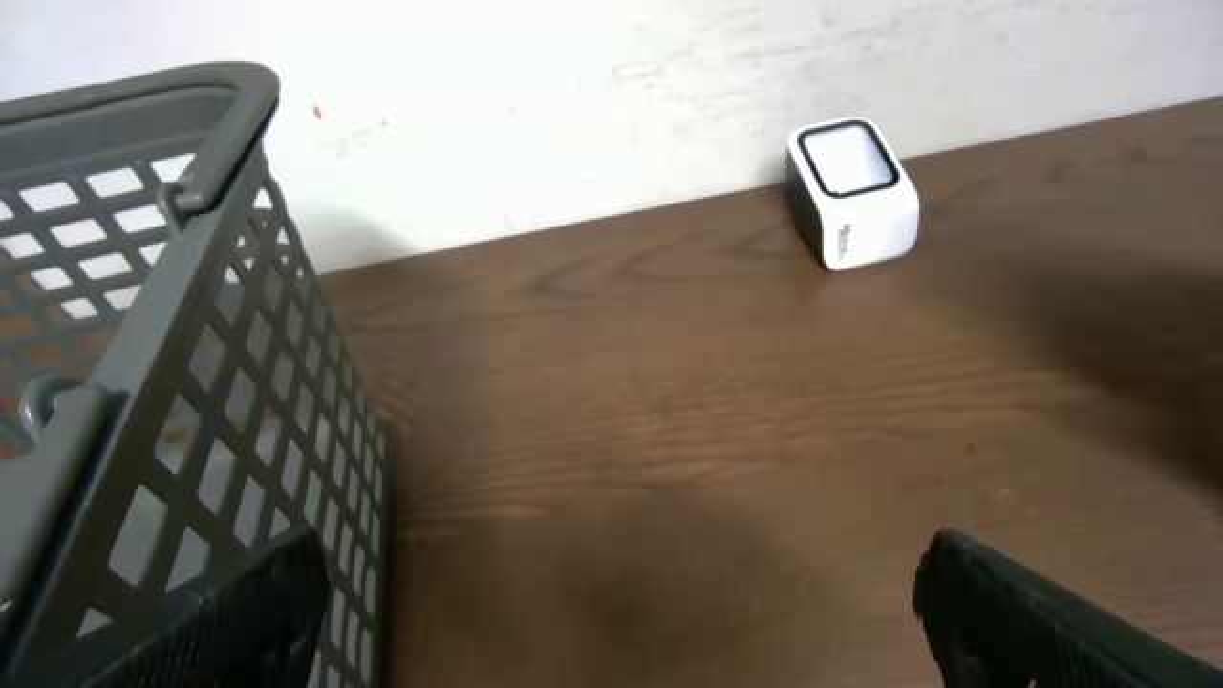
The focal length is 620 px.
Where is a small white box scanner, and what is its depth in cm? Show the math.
Pixel: (851, 193)
Edge pixels: (833, 120), (869, 263)
Size in the image = √((869 − 833)² + (263 − 120)²) = 147 px
Real size ≈ 13.8 cm
Depth = focal length × real size ÷ size in the image = 620 × 13.8 ÷ 147 = 58.2 cm
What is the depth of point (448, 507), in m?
0.439
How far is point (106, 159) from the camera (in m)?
0.327
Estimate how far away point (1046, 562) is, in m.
0.354
